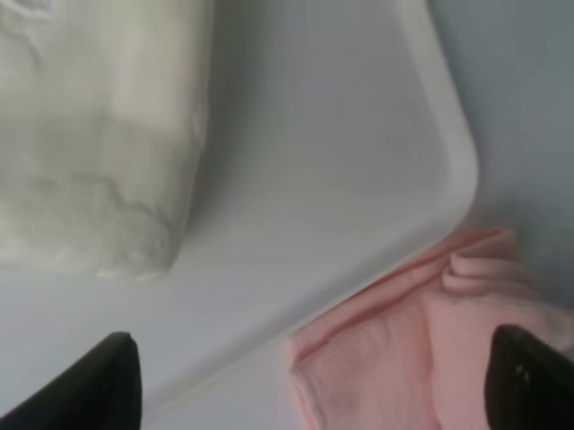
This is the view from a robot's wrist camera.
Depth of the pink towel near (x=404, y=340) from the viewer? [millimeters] 264 millimeters
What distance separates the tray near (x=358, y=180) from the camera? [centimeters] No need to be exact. 25 centimeters
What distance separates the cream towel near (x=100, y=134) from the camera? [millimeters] 151 millimeters
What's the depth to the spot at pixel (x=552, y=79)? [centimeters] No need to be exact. 28 centimeters
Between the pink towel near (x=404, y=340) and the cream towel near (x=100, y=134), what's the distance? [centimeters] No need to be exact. 18 centimeters
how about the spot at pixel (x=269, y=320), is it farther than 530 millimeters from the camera No
